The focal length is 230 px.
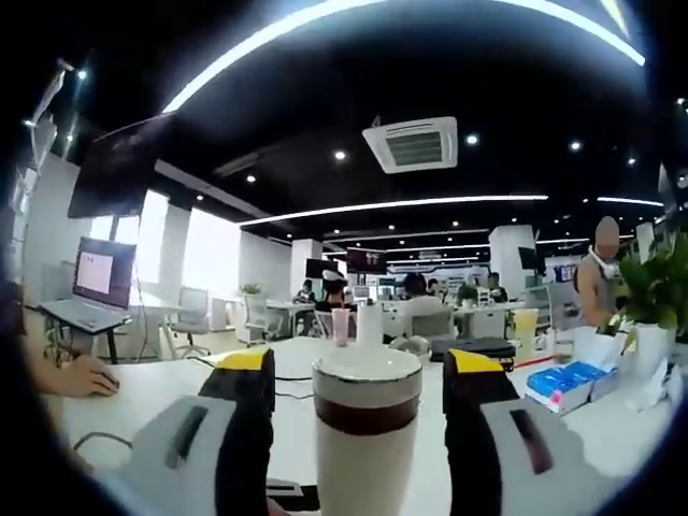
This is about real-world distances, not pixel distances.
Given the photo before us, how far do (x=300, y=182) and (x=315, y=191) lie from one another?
0.39 meters

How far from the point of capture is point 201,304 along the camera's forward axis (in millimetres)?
2413

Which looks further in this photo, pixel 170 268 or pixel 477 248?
pixel 477 248

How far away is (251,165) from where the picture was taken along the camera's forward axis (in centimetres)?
319.8

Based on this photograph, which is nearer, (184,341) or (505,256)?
(184,341)

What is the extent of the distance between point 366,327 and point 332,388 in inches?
28.93

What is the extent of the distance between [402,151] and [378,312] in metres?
2.11

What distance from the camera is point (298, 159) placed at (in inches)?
122.85

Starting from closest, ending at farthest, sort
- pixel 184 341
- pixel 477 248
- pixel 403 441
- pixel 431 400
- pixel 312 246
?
pixel 403 441 < pixel 431 400 < pixel 184 341 < pixel 477 248 < pixel 312 246

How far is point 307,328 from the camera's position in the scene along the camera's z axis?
12.548 ft

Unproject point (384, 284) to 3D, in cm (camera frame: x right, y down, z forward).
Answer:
(59.4, 69.3, 465.0)

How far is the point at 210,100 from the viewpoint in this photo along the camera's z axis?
1789 mm

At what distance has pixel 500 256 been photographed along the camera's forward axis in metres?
4.04

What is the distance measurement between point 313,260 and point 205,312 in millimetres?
2020

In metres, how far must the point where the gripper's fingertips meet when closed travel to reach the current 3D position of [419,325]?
1.90

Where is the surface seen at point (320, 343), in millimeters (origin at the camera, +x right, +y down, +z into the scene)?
(-172, 458, 1049)

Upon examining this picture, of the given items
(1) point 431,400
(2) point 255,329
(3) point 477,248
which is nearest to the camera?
(1) point 431,400

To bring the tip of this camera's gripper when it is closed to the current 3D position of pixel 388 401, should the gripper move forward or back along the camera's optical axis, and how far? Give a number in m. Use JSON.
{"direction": "back", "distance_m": 0.042}

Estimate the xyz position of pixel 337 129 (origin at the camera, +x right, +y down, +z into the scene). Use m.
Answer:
(-0.229, -1.495, 2.510)

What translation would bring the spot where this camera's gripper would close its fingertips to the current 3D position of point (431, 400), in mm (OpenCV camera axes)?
(163, 289, 290)

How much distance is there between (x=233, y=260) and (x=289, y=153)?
3078 millimetres

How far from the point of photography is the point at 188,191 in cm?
359.5

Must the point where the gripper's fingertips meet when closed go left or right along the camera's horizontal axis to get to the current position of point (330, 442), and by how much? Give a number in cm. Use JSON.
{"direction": "left", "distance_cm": 2.4}

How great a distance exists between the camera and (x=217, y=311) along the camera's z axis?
3.58 m

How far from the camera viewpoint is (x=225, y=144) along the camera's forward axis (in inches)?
103.74

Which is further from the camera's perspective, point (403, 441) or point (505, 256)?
point (505, 256)

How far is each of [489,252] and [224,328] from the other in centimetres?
583.6
